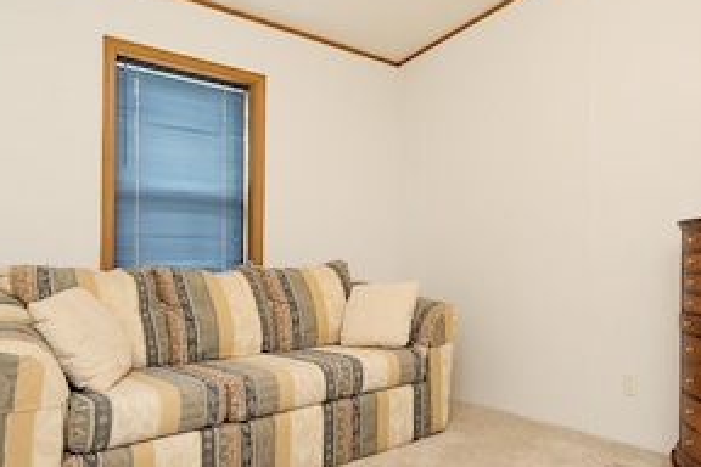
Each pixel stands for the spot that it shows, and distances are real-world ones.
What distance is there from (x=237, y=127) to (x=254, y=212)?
560 mm

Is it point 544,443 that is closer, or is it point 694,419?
point 694,419

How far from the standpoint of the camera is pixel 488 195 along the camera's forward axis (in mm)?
3472

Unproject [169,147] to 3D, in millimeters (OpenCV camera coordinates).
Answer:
(-1038, -501, 3409)

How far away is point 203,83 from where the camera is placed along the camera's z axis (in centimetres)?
355

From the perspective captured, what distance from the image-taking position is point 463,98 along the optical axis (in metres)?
3.70

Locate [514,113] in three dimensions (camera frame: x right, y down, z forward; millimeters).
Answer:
(1030, -730, 3296)

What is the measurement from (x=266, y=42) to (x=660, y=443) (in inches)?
127

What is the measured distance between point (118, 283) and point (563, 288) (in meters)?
2.27

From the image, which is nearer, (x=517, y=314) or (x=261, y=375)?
(x=261, y=375)

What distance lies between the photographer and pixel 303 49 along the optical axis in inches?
152

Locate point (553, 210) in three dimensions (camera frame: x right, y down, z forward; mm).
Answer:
(1172, -125, 3007)

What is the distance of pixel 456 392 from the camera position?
363 centimetres

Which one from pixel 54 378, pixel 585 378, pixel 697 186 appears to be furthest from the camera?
pixel 585 378

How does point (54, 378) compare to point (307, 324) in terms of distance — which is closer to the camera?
point (54, 378)

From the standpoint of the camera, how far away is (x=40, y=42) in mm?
2949

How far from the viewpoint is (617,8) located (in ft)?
8.87

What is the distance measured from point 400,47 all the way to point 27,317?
2978 mm

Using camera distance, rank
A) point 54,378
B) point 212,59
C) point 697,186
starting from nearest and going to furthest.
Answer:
point 54,378 → point 697,186 → point 212,59

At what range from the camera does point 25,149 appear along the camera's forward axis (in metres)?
2.89

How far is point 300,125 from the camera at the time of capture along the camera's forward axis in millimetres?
3801

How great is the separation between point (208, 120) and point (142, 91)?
0.40m

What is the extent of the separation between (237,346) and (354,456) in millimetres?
799
